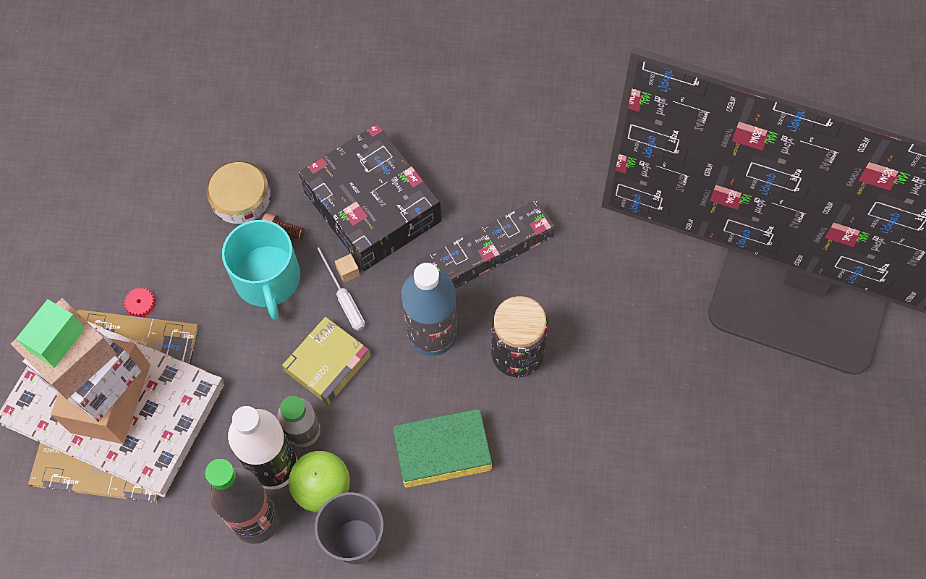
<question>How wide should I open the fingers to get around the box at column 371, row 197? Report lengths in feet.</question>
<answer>Approx. 0.4 feet</answer>
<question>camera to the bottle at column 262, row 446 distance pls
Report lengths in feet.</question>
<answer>Approx. 4.6 feet</answer>
